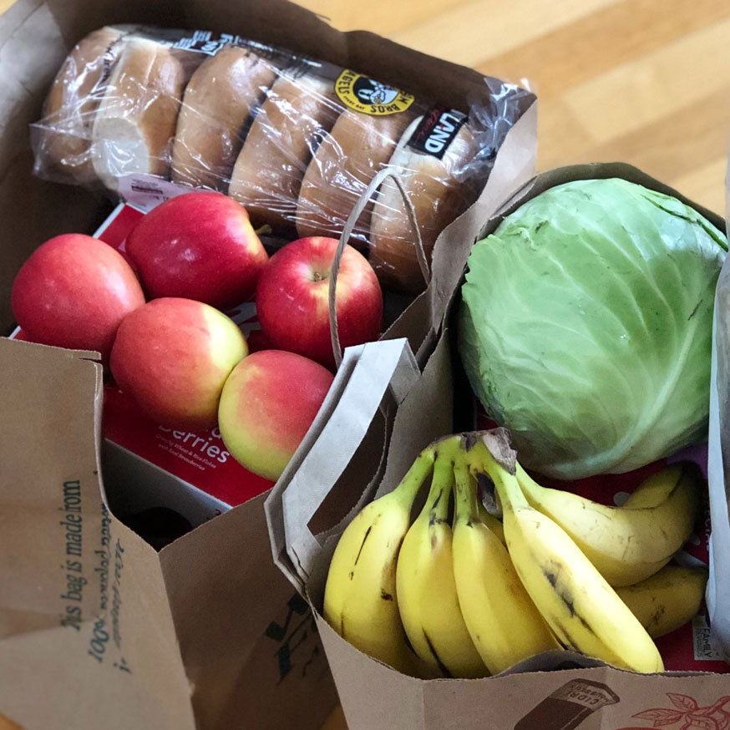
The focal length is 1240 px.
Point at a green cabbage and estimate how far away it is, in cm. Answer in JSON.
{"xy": [593, 327], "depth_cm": 65.0}
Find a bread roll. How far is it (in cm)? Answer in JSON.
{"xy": [426, 202], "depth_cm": 79.4}
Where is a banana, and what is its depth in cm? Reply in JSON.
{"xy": [565, 577], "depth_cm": 56.6}
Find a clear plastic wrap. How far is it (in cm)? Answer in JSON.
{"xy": [269, 136], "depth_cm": 82.5}
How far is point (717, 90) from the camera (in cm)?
105.7
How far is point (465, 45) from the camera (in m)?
1.106
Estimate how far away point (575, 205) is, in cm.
68.2
